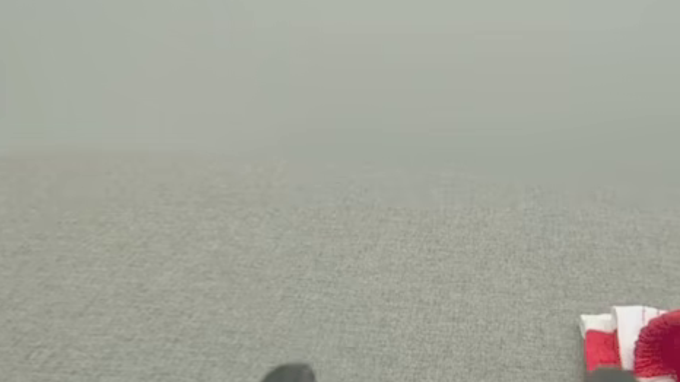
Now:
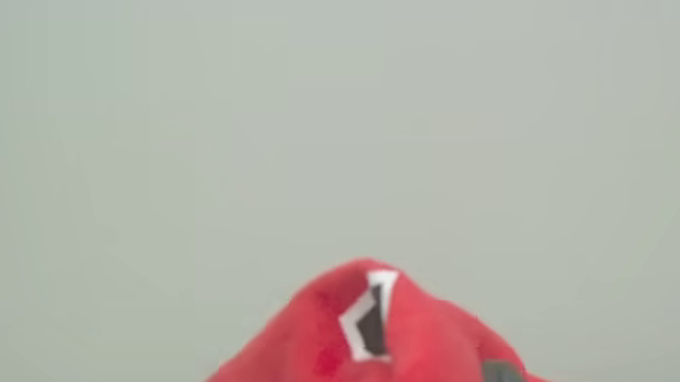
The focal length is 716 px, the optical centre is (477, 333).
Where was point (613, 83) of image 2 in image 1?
out of view
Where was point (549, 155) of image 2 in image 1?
out of view
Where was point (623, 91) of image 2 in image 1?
out of view
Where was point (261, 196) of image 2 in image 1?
out of view
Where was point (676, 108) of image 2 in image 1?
out of view
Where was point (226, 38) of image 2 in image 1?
out of view
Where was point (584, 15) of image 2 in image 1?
out of view
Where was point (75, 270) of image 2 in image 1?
out of view
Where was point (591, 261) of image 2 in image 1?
out of view
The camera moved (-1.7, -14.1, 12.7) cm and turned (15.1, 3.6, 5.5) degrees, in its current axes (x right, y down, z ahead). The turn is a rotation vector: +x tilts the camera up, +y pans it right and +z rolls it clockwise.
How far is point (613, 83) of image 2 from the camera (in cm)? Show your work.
Same point in image 1: out of view, so can't triangulate
Depth by eye ≈ 50.5 cm
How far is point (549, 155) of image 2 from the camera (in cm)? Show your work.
Same point in image 1: out of view, so can't triangulate
Depth by eye ≈ 51.9 cm
